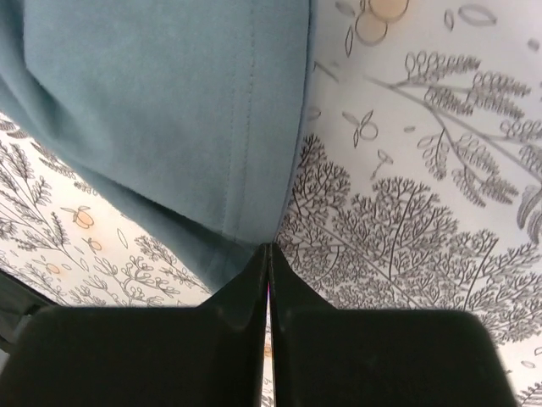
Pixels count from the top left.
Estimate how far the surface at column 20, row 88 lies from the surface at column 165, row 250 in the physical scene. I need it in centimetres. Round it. The estimated distance from the surface at column 20, row 88 to the surface at column 165, row 250 is 9 cm.
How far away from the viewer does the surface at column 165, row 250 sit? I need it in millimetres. Seen from the camera, the surface at column 165, row 250 lies at a depth of 172 mm.
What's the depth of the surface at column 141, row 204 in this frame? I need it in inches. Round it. The surface at column 141, row 204 appears at a camera distance of 6 in.
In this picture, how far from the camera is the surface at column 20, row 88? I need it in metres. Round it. In camera coordinates, the surface at column 20, row 88 has a depth of 0.12 m.
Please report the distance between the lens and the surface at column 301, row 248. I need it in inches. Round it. The estimated depth of the surface at column 301, row 248 from the camera is 6 in.
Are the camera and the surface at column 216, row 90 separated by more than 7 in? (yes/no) no
